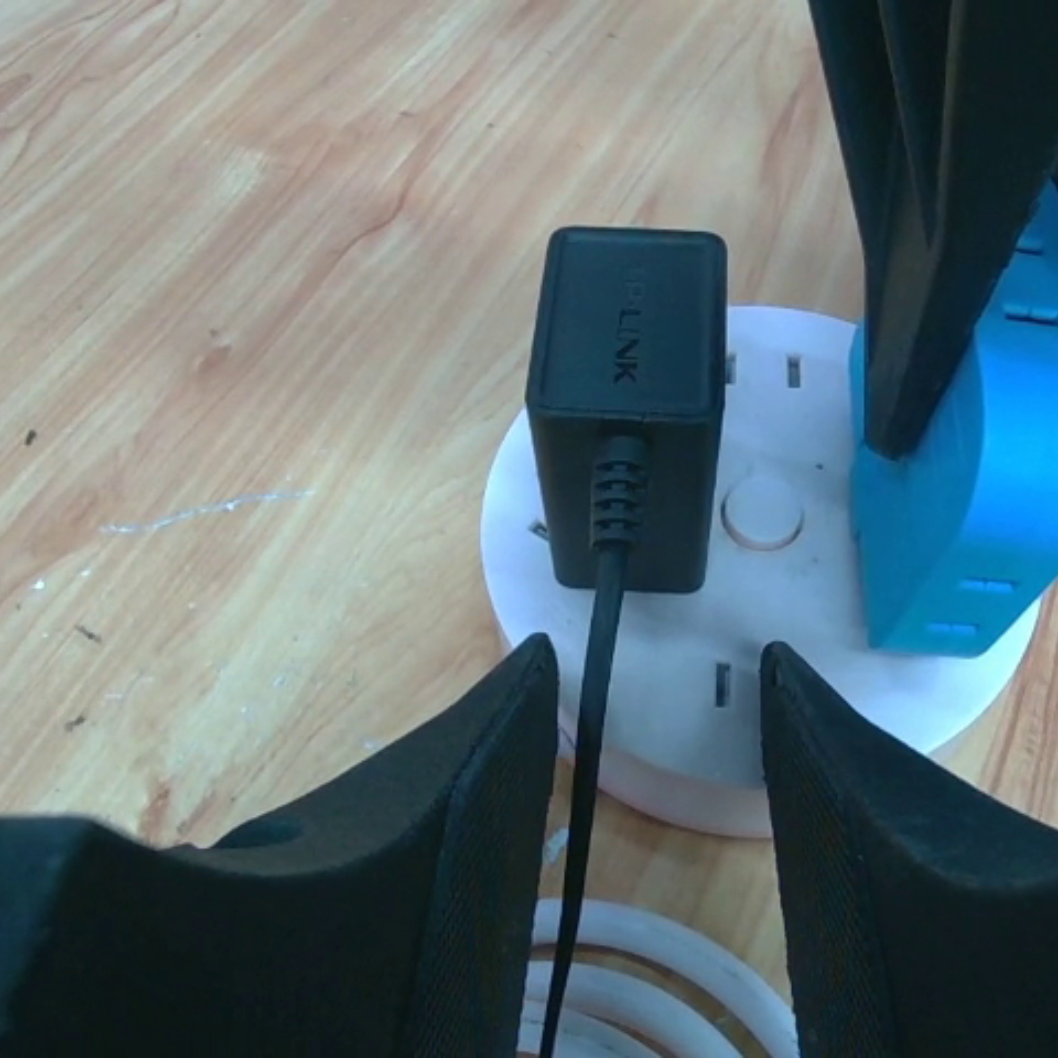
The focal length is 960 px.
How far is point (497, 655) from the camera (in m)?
0.187
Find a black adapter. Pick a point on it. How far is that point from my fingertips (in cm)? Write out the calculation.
Where the fingertips would meet: pixel (656, 657), depth ≈ 14.9 cm
Black adapter: pixel (627, 369), depth ≈ 12.4 cm
Forward = object depth − fingertip depth = 12.4 − 14.9 = -2.5 cm
Right of the fingertips ≈ -0.4 cm
Down from the fingertips ≈ -4.0 cm
Straight-line distance = √(forward² + right² + down²) = √((-2.5)² + (-0.4)² + (-4.0)²) = 4.7 cm
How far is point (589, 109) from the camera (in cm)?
27.3
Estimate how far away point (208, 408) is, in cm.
21.6
